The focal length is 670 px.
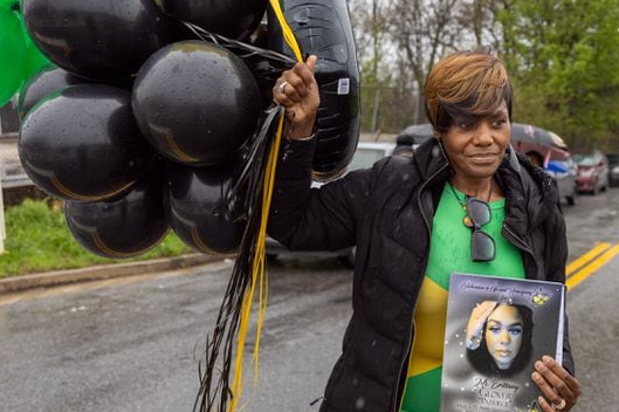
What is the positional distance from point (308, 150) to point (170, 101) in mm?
334

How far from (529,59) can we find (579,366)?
59.8ft

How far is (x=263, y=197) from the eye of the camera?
1.60 m

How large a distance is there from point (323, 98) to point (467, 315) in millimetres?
634

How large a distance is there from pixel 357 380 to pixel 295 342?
3.86 meters

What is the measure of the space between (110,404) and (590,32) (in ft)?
67.0

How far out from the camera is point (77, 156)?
156cm

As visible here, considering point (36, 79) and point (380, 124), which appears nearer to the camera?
point (36, 79)

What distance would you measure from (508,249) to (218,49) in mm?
882

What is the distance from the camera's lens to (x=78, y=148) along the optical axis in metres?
1.55

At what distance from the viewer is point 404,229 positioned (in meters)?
1.66

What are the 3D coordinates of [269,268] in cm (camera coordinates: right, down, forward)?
(-51, 81, 867)

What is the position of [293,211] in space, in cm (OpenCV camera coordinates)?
(-4, 1, 168)

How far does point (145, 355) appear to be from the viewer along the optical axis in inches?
204

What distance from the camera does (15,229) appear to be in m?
9.41

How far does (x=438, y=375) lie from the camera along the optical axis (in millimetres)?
1695

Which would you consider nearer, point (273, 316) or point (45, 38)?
point (45, 38)

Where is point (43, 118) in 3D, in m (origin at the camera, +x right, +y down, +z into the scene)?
(-0.62, -0.20, 1.58)

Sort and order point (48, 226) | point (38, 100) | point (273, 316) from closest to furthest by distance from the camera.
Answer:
1. point (38, 100)
2. point (273, 316)
3. point (48, 226)

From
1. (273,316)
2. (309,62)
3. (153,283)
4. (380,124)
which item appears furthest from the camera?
(380,124)

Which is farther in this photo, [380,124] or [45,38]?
[380,124]

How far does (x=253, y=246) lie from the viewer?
5.32 ft

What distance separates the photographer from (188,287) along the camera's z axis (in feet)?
25.2
